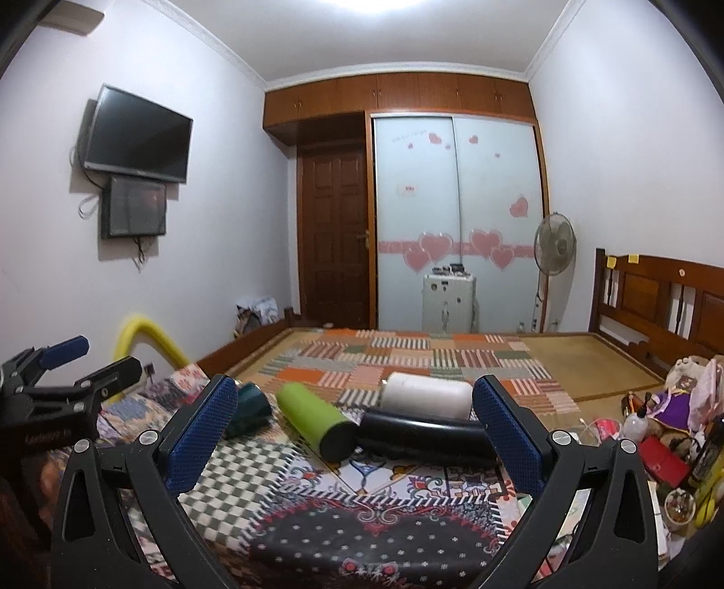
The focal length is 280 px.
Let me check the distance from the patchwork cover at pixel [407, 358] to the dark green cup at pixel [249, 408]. 2.9 feet.
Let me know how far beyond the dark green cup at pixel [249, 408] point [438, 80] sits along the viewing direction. 4.8 feet.
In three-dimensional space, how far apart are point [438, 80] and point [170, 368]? 9.9 feet.
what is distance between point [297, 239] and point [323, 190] 2.0 feet.
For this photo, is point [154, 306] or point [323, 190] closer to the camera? Point [154, 306].
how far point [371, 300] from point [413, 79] 6.8 feet.
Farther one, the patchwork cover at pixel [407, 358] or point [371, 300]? Point [371, 300].
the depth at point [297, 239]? 9.9 feet.
